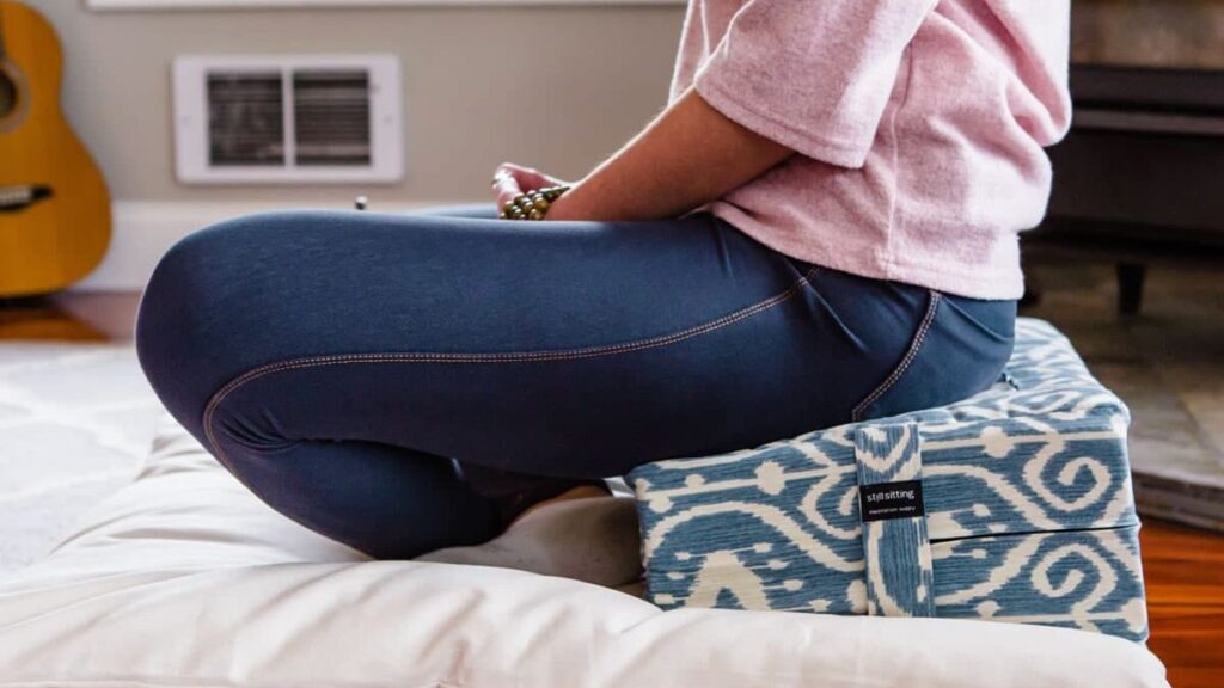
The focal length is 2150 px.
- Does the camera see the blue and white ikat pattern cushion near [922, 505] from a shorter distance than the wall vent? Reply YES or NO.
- YES
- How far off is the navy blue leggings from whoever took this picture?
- 4.6 ft
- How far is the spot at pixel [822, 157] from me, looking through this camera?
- 4.6 ft
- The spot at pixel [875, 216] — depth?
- 4.7 ft
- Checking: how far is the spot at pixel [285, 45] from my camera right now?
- 11.0 ft
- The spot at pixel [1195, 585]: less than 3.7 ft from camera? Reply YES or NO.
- NO
